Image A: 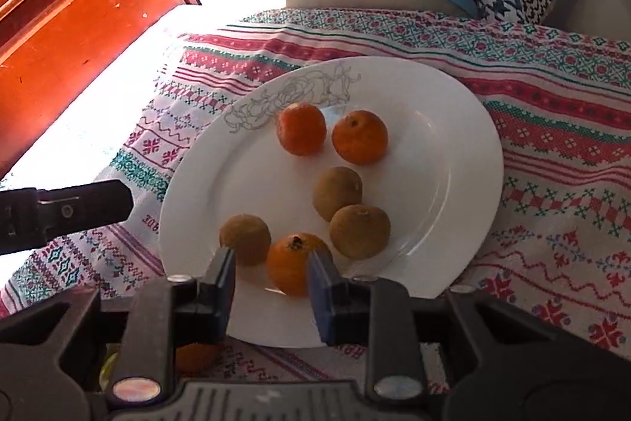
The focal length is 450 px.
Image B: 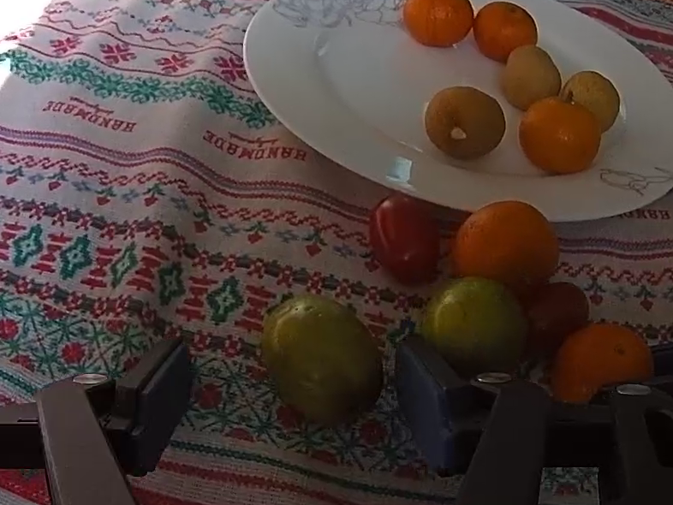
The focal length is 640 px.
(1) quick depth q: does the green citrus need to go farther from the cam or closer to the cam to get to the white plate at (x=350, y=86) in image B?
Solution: farther
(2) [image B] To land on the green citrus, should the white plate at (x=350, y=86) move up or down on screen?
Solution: down
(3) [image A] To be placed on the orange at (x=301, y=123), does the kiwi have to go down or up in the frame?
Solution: up
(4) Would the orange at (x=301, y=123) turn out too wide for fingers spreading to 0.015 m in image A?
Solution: yes
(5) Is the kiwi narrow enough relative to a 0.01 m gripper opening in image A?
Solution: no
